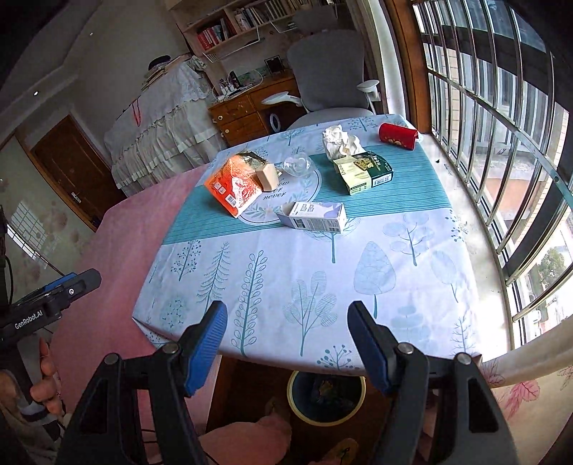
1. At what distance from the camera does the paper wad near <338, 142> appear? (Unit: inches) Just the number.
15.9
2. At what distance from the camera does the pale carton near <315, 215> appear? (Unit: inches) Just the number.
13.1
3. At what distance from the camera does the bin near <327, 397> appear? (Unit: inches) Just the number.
26.1
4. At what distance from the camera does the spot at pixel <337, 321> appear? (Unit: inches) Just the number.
10.2
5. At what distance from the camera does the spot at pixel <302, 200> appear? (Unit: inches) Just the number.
16.5
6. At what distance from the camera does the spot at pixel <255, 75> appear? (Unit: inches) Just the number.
56.6
